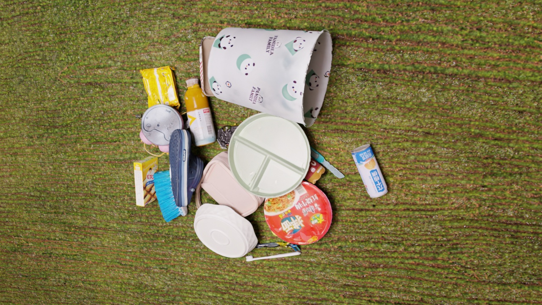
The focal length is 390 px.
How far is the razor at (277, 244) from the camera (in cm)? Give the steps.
Opposite edges: (256, 245), (300, 248)
True span across the view ≈ 13.3 cm
Span in the image = √((300 − 256)² + (248 − 245)²) = 44 px
Depth = focal length × true span / span in the image = 390 × 13.3 / 44 = 117.9 cm
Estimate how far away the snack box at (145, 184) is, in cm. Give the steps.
Opposite edges: (145, 157), (147, 204)
True span across the view ≈ 14.6 cm
Span in the image = √((147 − 145)² + (204 − 157)²) = 47 px
Depth = focal length × true span / span in the image = 390 × 14.6 / 47 = 121.1 cm
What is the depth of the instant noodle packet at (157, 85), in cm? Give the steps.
Opposite edges: (168, 66), (177, 109)
True span across the view ≈ 13.0 cm
Span in the image = √((177 − 168)² + (109 − 66)²) = 44 px
Depth = focal length × true span / span in the image = 390 × 13.0 / 44 = 115.2 cm
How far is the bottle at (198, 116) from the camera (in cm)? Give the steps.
Opposite edges: (190, 78), (205, 145)
True span across the view ≈ 19.5 cm
Span in the image = √((205 − 190)² + (145 − 78)²) = 69 px
Depth = focal length × true span / span in the image = 390 × 19.5 / 69 = 110.2 cm
